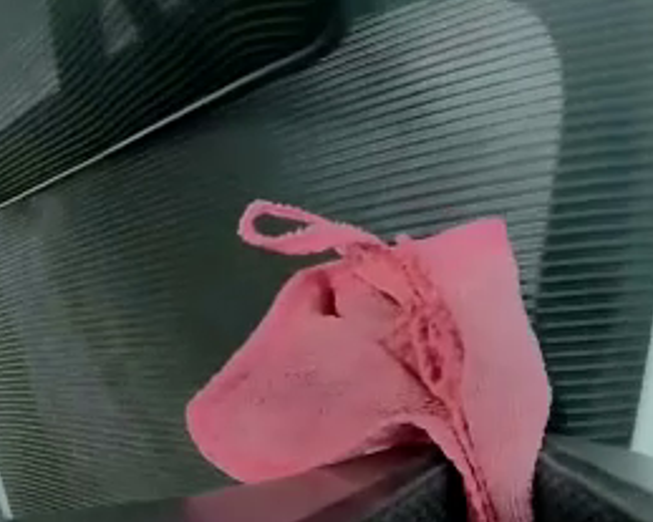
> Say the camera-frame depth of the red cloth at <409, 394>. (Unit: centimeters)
9.8
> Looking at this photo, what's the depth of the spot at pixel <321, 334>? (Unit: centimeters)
12.0
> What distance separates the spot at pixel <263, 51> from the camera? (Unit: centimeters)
12.1
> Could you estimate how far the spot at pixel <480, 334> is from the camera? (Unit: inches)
3.4
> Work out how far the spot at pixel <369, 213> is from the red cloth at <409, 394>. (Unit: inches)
2.8
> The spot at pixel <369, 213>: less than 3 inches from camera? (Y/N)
N
